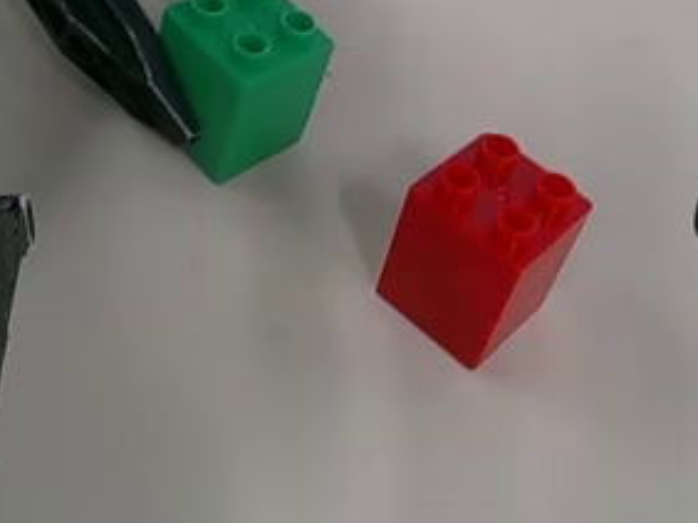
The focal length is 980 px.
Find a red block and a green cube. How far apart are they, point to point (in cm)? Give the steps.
Red block: pixel (491, 224), depth: about 21.8 cm
Green cube: pixel (248, 55), depth: about 24.2 cm
Difference across the image: about 6.9 cm
Depth difference = 24.2 - 21.8 = 2.4 cm
Straight-line distance = sqrt(difference across the image^2 + depth difference^2) = sqrt(6.9^2 + 2.4^2) = 7.3 cm
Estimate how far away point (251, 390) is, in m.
0.223
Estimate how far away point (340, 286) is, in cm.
24.9
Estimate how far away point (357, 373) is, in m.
0.231
